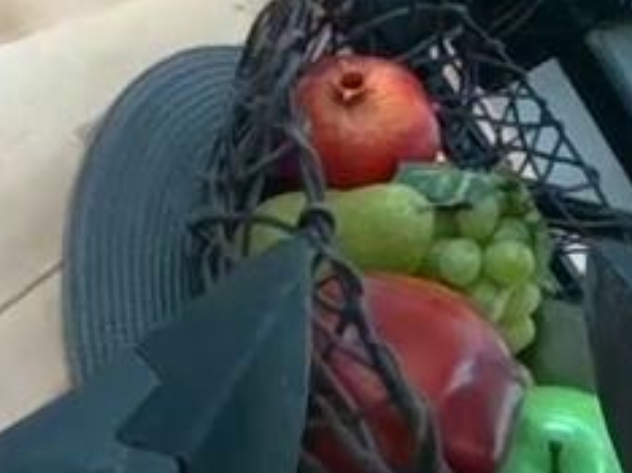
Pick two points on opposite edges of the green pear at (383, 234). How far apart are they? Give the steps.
Physical size ≈ 3.4 cm
Edge pixels: (383, 185), (383, 268)
Apparent size = 268 − 185 = 83 px
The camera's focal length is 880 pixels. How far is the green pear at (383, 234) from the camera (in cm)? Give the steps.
Distance from the camera = focal length × physical size ÷ apparent size = 880 × 3.4 ÷ 83 = 36.0 cm
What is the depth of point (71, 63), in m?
0.42
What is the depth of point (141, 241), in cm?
40.0
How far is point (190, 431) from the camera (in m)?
0.06
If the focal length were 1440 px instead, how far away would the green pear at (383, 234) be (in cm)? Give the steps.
Distance from the camera = focal length × physical size ÷ apparent size = 1440 × 3.4 ÷ 83 = 59.0 cm
